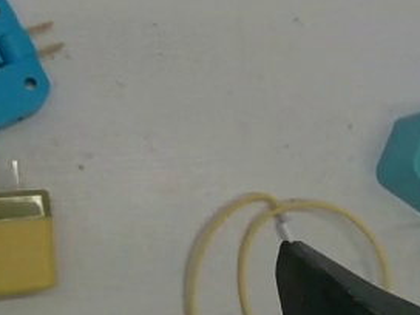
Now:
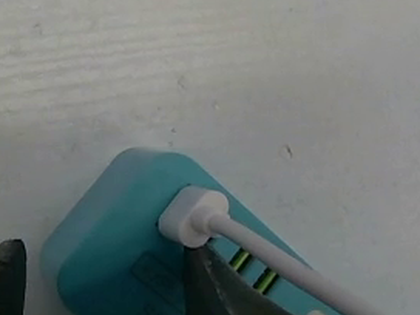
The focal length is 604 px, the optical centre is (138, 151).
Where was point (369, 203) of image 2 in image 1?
out of view
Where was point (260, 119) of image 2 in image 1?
out of view
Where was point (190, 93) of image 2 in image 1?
out of view
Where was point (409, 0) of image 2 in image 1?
out of view
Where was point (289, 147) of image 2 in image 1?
out of view
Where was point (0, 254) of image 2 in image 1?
on the gripper
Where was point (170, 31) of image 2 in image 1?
out of view
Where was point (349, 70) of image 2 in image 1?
out of view
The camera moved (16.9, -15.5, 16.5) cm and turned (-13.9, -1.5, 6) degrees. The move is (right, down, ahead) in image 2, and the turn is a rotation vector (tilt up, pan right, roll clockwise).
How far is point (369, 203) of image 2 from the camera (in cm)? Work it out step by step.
Match in image 1: out of view, so can't triangulate
Estimated depth ≈ 19.8 cm
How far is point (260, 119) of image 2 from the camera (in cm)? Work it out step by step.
Match in image 1: out of view, so can't triangulate
Estimated depth ≈ 18.8 cm
